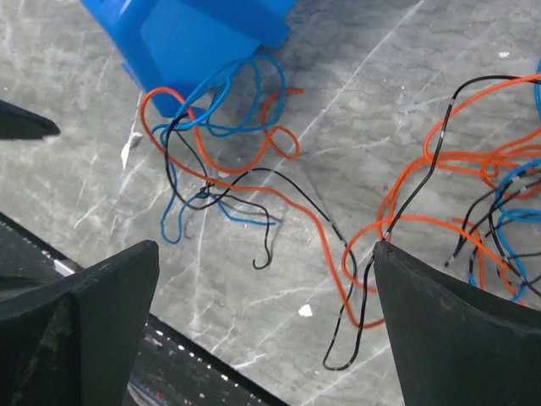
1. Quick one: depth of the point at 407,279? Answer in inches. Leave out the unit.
4.2
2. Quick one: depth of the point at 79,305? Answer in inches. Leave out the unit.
3.5
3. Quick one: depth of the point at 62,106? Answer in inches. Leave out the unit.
11.9
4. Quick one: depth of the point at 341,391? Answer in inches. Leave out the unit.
9.4
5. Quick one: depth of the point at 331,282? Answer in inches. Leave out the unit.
9.1
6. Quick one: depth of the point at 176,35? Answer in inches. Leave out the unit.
6.0
